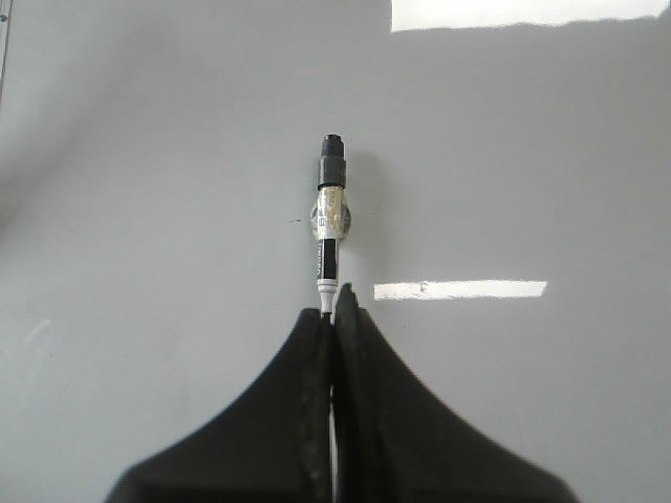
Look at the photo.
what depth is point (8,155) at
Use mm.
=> Looks like 404 mm.
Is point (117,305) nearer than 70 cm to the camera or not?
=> yes
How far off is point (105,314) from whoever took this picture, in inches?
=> Maybe 14.7 in.
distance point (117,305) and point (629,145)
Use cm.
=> Around 39.9 cm.
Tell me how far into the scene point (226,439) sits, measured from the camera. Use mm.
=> About 67 mm.
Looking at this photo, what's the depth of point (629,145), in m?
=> About 0.392 m from the camera.
